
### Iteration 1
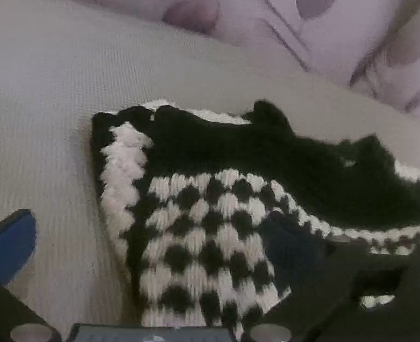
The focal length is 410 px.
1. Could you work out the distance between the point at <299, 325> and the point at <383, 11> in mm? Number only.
511

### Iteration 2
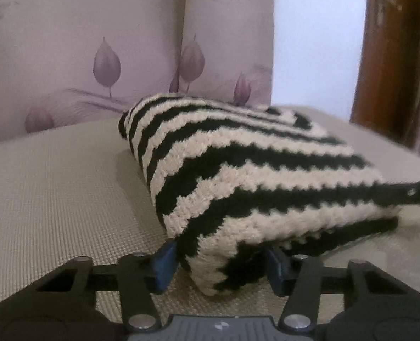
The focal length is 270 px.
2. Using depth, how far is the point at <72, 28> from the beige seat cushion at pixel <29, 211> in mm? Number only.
310
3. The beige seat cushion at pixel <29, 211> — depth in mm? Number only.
210
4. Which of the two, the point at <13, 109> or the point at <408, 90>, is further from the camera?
point at <408, 90>
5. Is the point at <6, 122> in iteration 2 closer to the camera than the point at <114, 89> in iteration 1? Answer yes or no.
no
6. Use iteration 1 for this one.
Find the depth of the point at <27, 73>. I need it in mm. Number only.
250
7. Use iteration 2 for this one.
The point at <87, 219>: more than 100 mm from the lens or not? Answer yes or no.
yes
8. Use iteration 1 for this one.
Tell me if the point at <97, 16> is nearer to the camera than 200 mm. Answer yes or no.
no
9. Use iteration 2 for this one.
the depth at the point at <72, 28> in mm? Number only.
347
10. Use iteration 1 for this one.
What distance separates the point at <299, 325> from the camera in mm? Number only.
70
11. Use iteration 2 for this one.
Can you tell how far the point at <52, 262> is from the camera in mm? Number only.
166
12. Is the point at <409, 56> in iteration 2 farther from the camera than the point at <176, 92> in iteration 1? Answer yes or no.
yes
